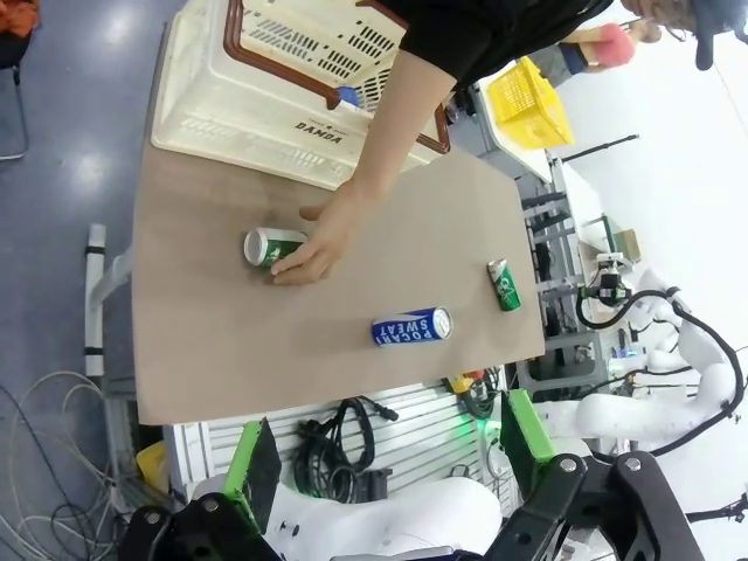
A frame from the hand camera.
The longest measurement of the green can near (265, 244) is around 2.9 inches.
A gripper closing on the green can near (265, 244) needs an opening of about 1.8 inches.
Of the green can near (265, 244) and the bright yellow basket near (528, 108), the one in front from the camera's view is the green can.
